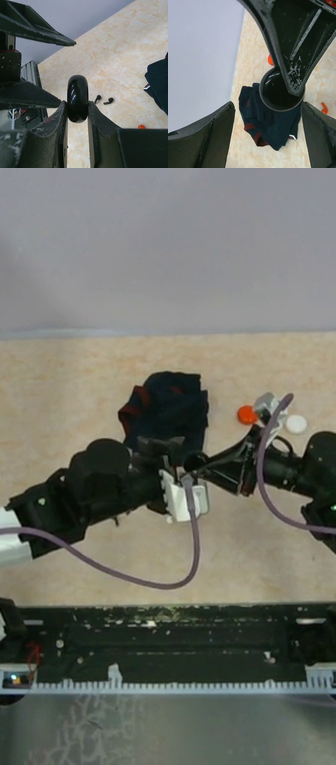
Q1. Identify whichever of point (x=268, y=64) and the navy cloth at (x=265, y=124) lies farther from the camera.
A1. Point (x=268, y=64).

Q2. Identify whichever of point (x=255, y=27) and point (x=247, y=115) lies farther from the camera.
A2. Point (x=255, y=27).

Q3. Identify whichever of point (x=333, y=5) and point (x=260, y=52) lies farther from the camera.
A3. Point (x=260, y=52).

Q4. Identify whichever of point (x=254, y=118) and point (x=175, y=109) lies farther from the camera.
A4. Point (x=175, y=109).

